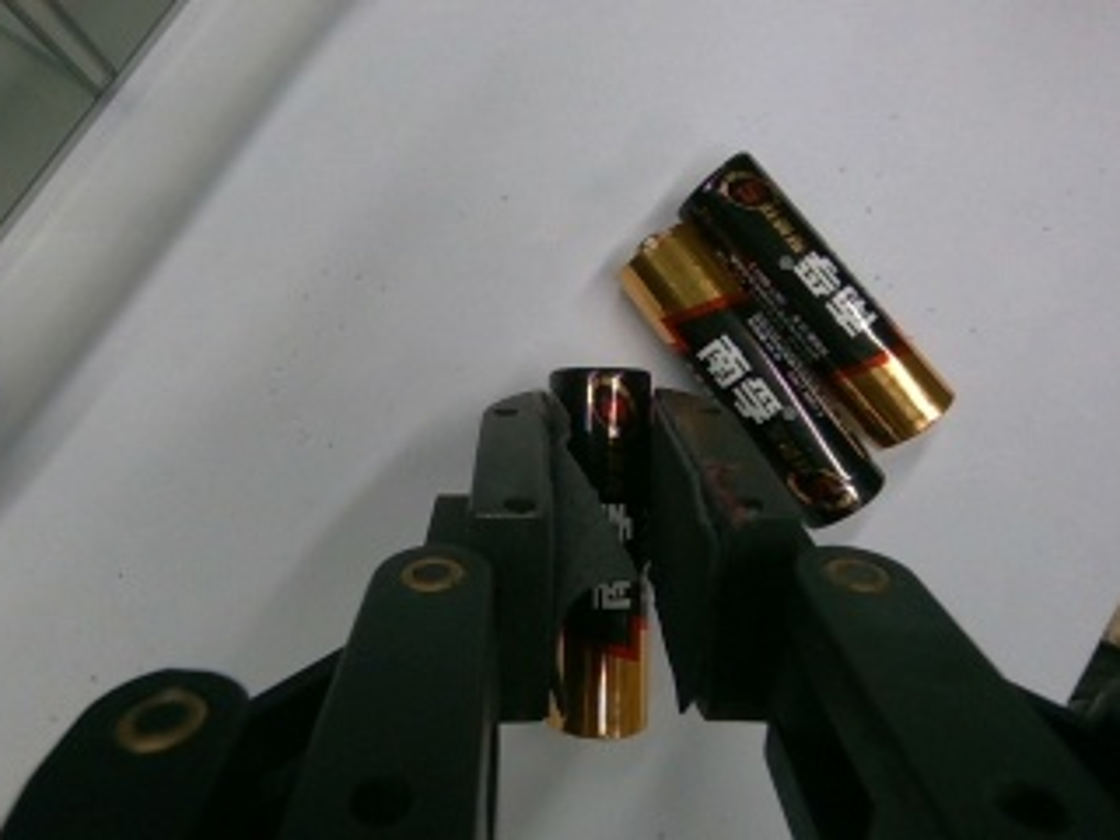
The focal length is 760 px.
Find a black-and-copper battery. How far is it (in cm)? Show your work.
Position in the image: (841, 330)
Edge pixels: (710, 180), (924, 430)
Apparent span = √((924 − 710)² + (430 − 180)²) = 329 px
True span ≈ 4.8 cm
Distance = focal length × true span ÷ apparent span = 760 × 4.8 ÷ 329 = 11.1 cm
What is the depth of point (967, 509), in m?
0.123
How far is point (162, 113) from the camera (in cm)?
12.0
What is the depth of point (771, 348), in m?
0.110
